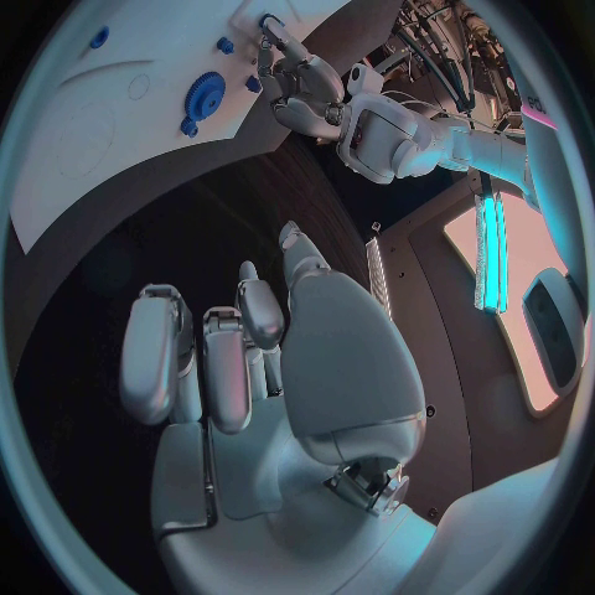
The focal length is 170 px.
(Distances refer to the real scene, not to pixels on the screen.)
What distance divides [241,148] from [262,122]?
84mm

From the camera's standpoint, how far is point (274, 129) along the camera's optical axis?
452mm

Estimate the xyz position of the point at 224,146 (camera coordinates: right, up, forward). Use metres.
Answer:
(-0.161, 0.285, 0.313)

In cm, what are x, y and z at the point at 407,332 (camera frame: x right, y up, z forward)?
(129.5, -32.4, 162.1)

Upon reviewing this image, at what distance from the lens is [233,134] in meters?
0.287

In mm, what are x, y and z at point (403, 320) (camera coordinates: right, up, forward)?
(1316, -222, 1730)

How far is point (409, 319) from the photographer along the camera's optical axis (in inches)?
65.81

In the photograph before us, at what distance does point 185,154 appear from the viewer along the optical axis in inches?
8.47

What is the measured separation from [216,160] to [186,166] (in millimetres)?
107

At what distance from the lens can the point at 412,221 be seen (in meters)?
2.372

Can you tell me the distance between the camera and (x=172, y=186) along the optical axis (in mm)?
251

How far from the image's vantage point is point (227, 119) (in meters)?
0.228

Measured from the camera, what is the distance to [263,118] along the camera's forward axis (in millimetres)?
337

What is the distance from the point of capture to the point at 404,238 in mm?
2344
